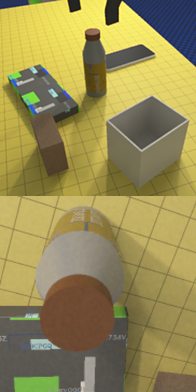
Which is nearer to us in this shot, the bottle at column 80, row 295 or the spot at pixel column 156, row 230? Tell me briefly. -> Closer: the bottle at column 80, row 295
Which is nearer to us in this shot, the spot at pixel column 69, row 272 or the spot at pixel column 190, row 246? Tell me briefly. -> Closer: the spot at pixel column 69, row 272
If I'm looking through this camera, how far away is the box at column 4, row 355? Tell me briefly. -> It's about 28.6 centimeters away.
